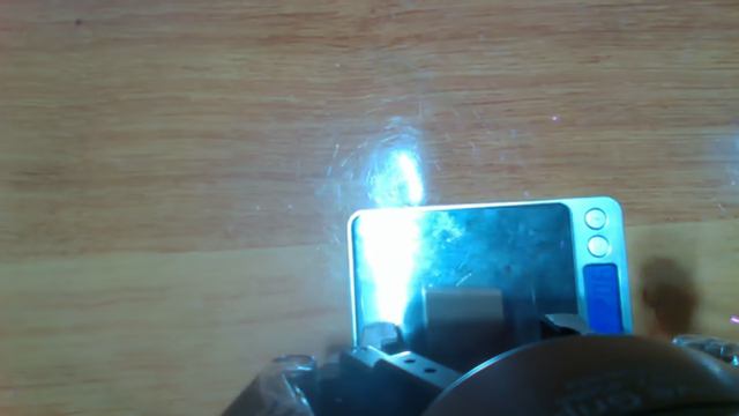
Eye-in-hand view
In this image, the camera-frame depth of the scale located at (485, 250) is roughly 23.8 centimetres.
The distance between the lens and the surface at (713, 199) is 25.3 centimetres.
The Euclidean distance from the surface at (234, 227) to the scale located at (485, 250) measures 12.3 centimetres.
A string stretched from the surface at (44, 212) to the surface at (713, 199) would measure 33.1 centimetres.
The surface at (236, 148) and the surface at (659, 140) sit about 21.0 centimetres from each other.
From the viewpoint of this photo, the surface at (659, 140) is 25.7 centimetres away.
